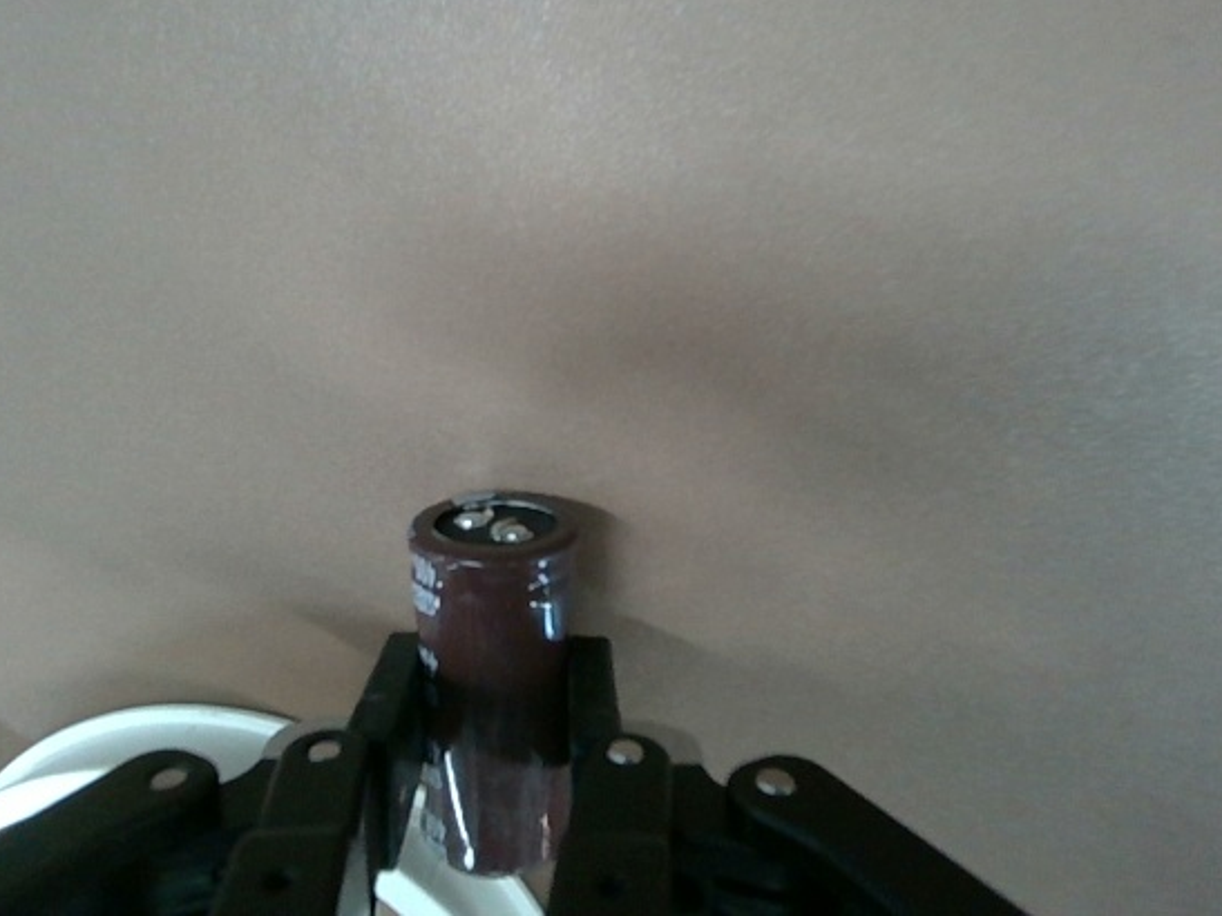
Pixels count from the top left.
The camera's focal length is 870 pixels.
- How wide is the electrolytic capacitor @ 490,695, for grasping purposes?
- 23 mm
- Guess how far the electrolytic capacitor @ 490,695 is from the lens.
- 143 mm
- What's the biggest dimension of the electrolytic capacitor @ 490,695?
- 66 mm
